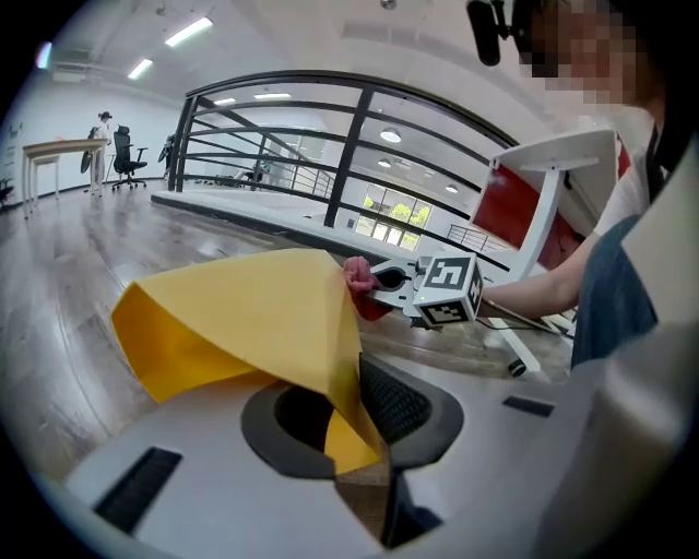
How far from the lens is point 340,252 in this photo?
32.82 inches

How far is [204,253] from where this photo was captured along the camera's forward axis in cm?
48.5

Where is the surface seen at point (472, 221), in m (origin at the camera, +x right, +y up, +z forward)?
(0.619, 0.270, 0.699)

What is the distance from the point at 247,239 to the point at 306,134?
662 millimetres

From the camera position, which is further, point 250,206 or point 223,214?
point 250,206

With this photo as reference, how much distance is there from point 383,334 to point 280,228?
73.4 centimetres

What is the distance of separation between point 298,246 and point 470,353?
82.9cm

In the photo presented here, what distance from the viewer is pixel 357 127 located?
693 mm

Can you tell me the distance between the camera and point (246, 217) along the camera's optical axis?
0.815 meters

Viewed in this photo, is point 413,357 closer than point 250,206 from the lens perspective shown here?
Yes

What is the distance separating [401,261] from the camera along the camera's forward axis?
0.927 feet

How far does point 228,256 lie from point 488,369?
933 millimetres

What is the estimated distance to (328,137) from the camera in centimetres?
73.5

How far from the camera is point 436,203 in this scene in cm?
80.3

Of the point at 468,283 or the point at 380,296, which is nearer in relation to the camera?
the point at 468,283

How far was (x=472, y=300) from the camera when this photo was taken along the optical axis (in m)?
0.168

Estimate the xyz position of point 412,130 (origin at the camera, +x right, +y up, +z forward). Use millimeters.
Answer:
(333, 768, 680)
